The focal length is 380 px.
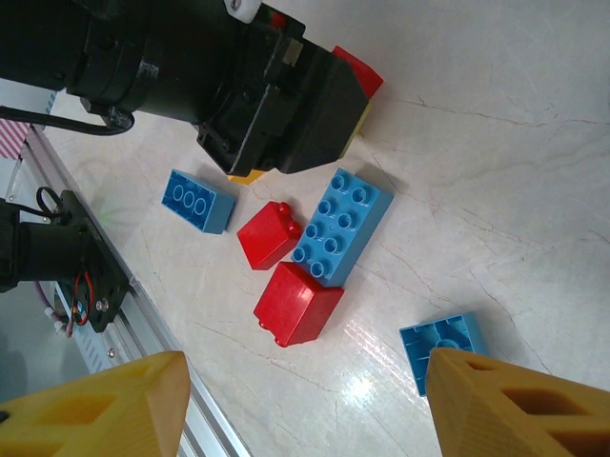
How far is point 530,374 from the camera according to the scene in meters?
0.074

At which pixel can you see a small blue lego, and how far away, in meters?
(437, 340), 0.182 meters

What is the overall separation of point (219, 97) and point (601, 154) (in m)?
0.167

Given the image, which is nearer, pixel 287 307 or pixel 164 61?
pixel 164 61

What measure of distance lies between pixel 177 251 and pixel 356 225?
0.625 ft

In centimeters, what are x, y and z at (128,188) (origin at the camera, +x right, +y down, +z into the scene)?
(-18.4, -4.5, 39.8)

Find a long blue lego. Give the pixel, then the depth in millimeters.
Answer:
(340, 227), 209 millimeters

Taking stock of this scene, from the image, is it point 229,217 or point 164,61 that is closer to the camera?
point 164,61

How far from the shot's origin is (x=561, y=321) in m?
0.163

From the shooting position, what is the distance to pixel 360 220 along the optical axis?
20.7 cm

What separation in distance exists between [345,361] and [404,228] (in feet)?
0.286

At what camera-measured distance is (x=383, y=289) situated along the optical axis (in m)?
0.214

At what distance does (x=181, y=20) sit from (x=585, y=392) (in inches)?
6.21

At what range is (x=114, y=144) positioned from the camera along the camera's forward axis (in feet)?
1.396

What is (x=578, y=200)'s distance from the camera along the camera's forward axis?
16.4cm

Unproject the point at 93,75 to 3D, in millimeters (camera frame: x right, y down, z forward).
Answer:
(-71, -53, 127)

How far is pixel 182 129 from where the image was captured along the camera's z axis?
34.9 centimetres

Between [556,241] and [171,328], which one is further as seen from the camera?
[171,328]

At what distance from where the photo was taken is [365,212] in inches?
8.09
